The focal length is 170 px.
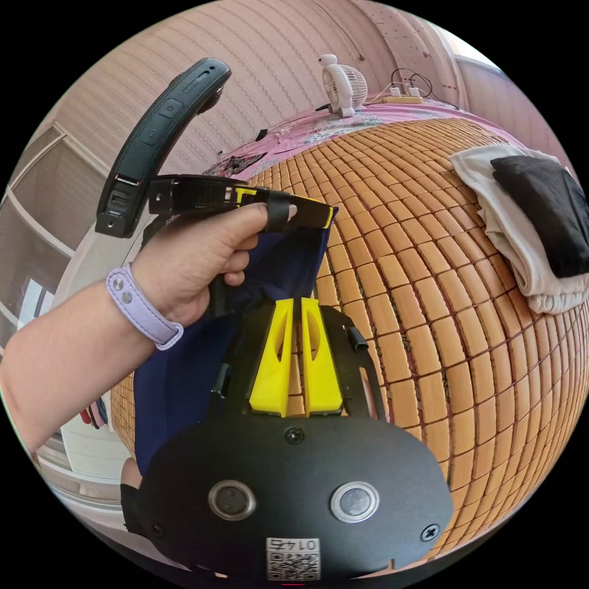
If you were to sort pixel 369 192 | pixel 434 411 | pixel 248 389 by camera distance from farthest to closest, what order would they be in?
pixel 369 192 → pixel 434 411 → pixel 248 389

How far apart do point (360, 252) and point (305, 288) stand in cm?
7.0

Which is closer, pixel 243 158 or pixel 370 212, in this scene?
pixel 370 212

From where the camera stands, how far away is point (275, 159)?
0.429 meters

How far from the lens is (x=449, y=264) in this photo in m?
0.119

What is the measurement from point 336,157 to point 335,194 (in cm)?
14.2

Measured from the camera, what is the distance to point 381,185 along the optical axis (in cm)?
19.3

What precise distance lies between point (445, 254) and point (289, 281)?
16.4cm

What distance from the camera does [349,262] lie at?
0.171m

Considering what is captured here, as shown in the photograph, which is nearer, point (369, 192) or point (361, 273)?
point (361, 273)

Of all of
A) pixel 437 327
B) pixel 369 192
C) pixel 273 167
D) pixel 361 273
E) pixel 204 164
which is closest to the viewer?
pixel 437 327

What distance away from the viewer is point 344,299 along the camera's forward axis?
158mm

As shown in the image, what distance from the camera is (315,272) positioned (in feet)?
0.593

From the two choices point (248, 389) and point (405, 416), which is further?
point (405, 416)

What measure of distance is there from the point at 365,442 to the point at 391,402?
0.088 metres

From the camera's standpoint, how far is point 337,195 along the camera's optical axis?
0.735ft

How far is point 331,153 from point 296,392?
441 millimetres

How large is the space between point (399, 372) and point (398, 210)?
0.176 metres

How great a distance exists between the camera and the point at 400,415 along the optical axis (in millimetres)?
98

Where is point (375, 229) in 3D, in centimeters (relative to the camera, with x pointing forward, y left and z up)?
(17.2, -8.8, 8.1)

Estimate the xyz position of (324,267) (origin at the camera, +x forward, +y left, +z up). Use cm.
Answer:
(18.4, -3.0, 3.7)

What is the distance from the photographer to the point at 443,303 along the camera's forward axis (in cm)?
11.2

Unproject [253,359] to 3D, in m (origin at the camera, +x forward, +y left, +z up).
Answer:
(0.074, 0.020, -0.026)
